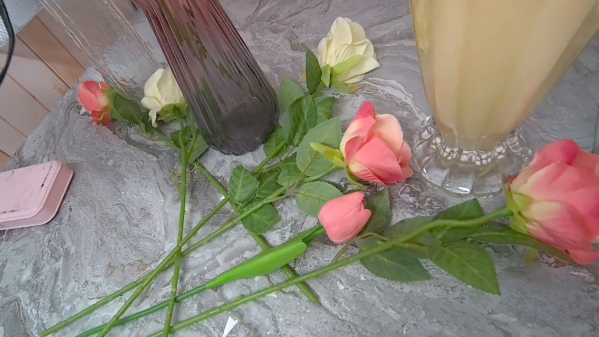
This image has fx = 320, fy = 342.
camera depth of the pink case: 19in.
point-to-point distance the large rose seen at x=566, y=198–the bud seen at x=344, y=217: 6in.
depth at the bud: 11in.
